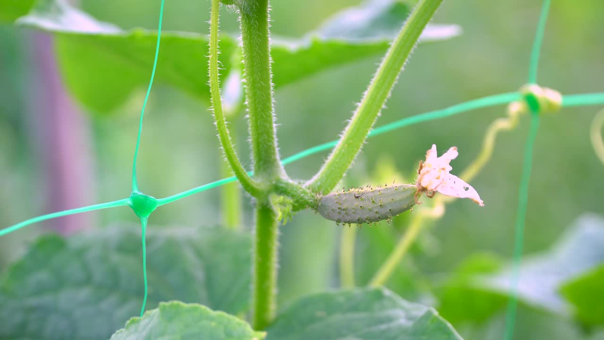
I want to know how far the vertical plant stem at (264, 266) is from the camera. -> approx. 31.9 cm
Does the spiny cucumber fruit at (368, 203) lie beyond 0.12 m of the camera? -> yes
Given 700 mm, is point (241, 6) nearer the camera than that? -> yes
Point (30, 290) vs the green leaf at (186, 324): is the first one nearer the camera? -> no
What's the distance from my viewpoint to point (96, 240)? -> approx. 37.0 cm
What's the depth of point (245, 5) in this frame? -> approx. 28.3 cm
